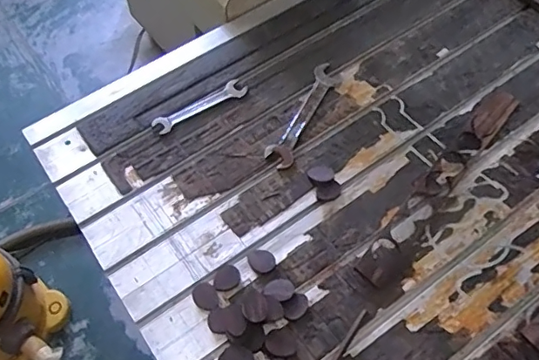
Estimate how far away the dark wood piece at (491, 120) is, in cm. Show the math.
Edges: (517, 99), (480, 149)
Physical span parallel to the image plane ≈ 11.0 cm
Span in the image = √((517 - 480)² + (149 - 99)²) = 62 px
Focal length ≈ 510 px
Distance = focal length · physical span / span in the image = 510 · 11.0 / 62 = 90.5 cm
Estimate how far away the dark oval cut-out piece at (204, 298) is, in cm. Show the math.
Edges: (205, 282), (205, 311)
Physical span parallel to the image plane ≈ 4.4 cm
Span in the image = 311 - 282 = 29 px
Distance = focal length · physical span / span in the image = 510 · 4.4 / 29 = 77.4 cm
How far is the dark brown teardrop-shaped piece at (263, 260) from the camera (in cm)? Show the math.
Edges: (247, 261), (276, 261)
Physical span parallel to the image plane ≈ 4.4 cm
Span in the image = 276 - 247 = 29 px
Distance = focal length · physical span / span in the image = 510 · 4.4 / 29 = 77.4 cm
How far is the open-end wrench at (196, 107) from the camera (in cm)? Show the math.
Edges: (153, 130), (243, 85)
Physical span parallel to the image plane ≈ 18.7 cm
Span in the image = √((243 - 153)² + (130 - 85)²) = 101 px
Distance = focal length · physical span / span in the image = 510 · 18.7 / 101 = 94.4 cm
